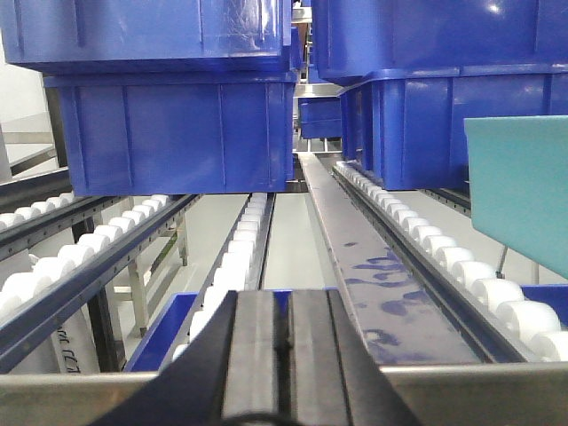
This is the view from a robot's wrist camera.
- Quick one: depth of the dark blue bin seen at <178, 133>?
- It's roughly 0.628 m from the lens.
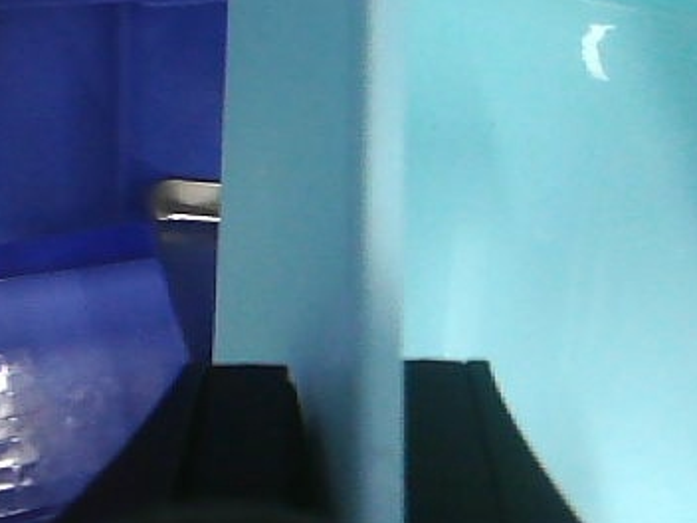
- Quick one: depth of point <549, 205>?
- It's roughly 0.227 m from the lens.
